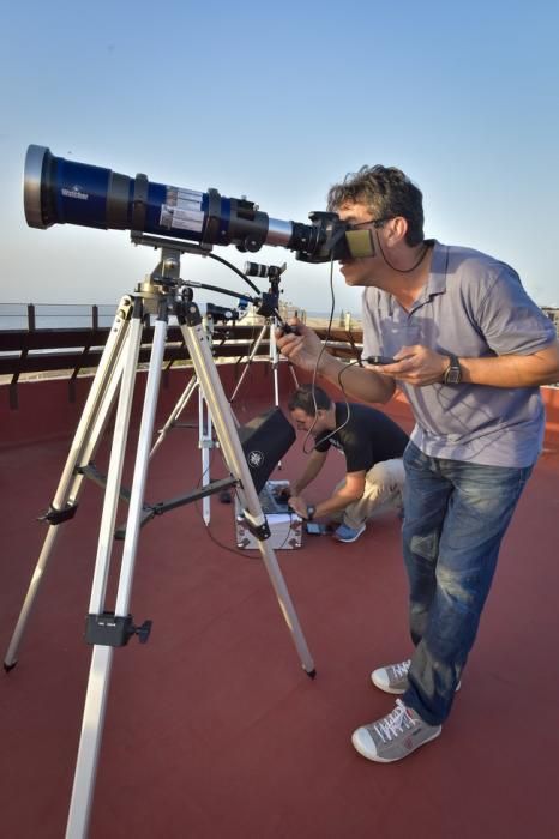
### will need to grip the white equipment box, how wide is it
It measures about 0.31 meters.

### What's the depth of the gray sneaker near (395, 677) in this frame?
1.67 meters.

